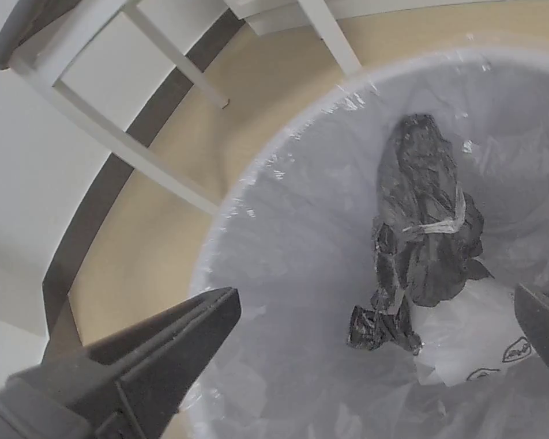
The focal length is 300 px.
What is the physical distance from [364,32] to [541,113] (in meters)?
0.607

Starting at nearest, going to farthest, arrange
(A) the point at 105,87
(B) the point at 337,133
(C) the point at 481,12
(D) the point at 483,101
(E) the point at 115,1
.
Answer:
(D) the point at 483,101, (B) the point at 337,133, (E) the point at 115,1, (C) the point at 481,12, (A) the point at 105,87

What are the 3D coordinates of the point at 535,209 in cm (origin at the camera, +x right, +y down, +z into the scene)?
(14.0, 0.2, 12.5)

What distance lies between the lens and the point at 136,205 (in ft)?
2.849

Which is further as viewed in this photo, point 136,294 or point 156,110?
point 156,110

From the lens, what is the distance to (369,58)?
514mm

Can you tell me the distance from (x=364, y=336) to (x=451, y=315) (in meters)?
0.059

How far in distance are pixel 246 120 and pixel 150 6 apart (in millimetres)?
621

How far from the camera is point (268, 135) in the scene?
0.607 meters

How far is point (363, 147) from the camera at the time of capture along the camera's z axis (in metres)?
0.171

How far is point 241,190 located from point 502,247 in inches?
6.62

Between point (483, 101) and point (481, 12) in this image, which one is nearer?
point (483, 101)

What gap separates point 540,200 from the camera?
11.8 centimetres

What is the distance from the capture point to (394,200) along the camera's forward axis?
15.5cm

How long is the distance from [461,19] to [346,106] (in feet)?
1.621

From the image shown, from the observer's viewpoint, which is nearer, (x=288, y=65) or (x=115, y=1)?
(x=115, y=1)

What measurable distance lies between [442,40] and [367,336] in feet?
1.684

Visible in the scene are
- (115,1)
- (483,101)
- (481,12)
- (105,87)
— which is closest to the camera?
(483,101)

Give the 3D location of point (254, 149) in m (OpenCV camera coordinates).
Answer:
(-0.043, -0.140, 0.615)

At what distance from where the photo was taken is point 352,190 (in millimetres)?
186

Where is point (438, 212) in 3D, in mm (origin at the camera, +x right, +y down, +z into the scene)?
(81, -1, 136)

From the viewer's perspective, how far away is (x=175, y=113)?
1015mm

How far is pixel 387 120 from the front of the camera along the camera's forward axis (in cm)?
15.7
